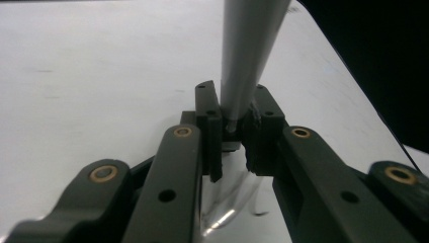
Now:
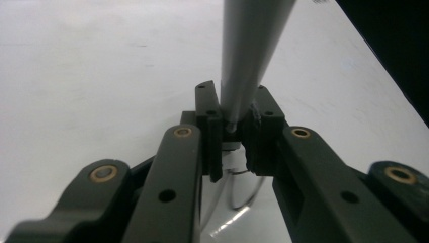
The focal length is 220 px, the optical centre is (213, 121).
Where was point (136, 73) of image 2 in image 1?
[22, 109]
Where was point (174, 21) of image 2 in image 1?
[93, 37]
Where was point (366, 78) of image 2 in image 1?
[336, 95]
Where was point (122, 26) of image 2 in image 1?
[11, 45]
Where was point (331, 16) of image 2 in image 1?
[298, 26]
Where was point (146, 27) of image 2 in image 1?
[49, 46]
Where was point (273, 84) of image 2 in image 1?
hidden
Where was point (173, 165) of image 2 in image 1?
on the gripper
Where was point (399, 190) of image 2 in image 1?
on the gripper
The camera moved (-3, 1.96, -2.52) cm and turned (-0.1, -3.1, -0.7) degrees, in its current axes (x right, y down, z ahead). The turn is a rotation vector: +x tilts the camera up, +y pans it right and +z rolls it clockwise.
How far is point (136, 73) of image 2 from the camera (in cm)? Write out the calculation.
In image 1: (22, 109)
Lens distortion: small
Without the rotation = (22, 109) rotated by (0.1, 3.1, 0.7) degrees = (42, 107)
Disparity in x = 42 − 136 = -94 px
Pixels from centre = 42 − 213 = -171 px
Depth = (focal length × move right − pixels from centre × move ahead) / disparity = (220 × (-3) − (-171) × (-2.52)) / (-94) = (-660 − 430.92) / (-94) = -1090.92 / (-94) = 11.6 cm
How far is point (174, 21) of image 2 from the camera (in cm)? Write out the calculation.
In image 1: (93, 37)
Lens distortion: small
Without the rotation = (93, 37) rotated by (0.1, 3.1, 0.7) degrees = (109, 37)
Disparity in x = 109 − 174 = -65 px
Pixels from centre = 109 − 213 = -104 px
Depth = (focal length × move right − pixels from centre × move ahead) / disparity = (220 × (-3) − (-104) × (-2.52)) / (-65) = (-660 − 262.08) / (-65) = -922.08 / (-65) = 14.2 cm
